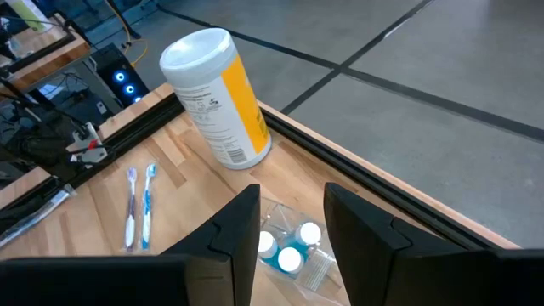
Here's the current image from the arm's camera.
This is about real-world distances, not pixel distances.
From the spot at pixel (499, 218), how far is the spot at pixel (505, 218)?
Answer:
2.2 cm
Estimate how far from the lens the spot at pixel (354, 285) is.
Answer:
8.3 cm
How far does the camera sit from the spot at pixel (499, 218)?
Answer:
111.2 cm
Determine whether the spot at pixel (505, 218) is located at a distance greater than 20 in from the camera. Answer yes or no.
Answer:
yes
